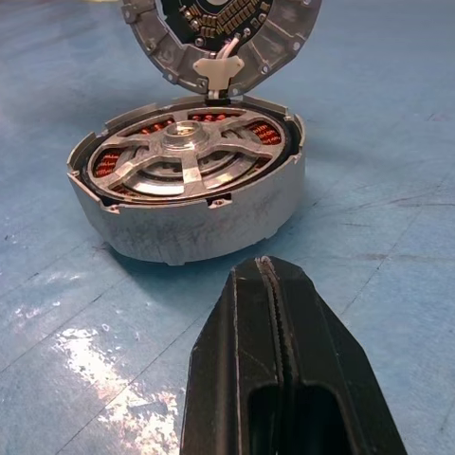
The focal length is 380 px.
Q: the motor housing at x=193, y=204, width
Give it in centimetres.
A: 8.8 centimetres
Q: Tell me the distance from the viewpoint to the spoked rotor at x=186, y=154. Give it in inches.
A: 6.0 inches
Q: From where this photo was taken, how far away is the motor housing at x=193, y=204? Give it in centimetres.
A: 12.3 centimetres
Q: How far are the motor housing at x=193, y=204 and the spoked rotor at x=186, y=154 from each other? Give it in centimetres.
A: 3.7 centimetres
